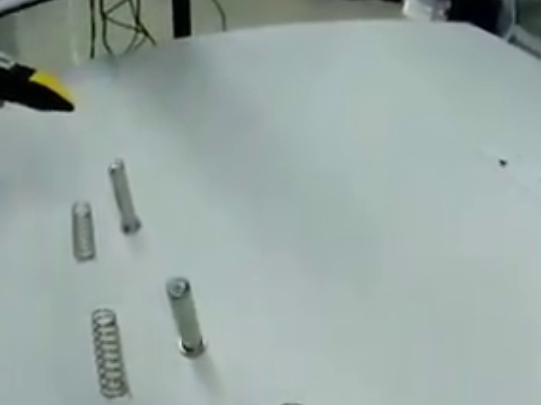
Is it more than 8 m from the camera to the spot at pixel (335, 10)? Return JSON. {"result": false}
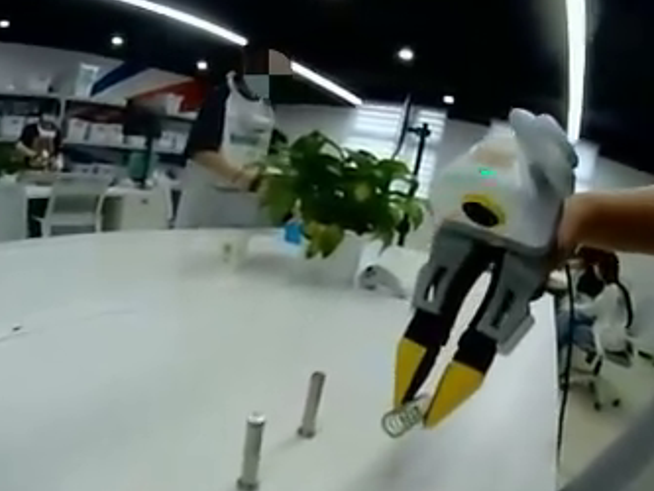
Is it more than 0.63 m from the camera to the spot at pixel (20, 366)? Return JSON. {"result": false}
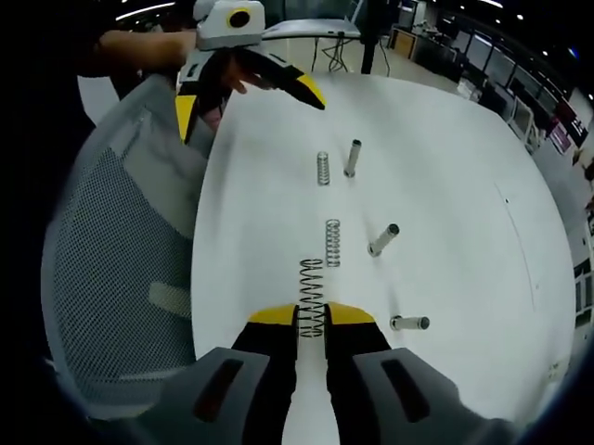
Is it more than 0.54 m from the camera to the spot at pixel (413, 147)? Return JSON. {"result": false}
